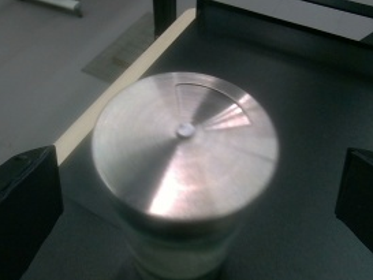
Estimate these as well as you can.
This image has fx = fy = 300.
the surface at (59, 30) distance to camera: 5.7 ft
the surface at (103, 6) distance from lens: 6.3 ft
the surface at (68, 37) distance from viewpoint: 5.6 ft
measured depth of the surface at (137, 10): 6.2 ft
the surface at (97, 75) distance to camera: 5.0 ft
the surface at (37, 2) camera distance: 6.3 ft
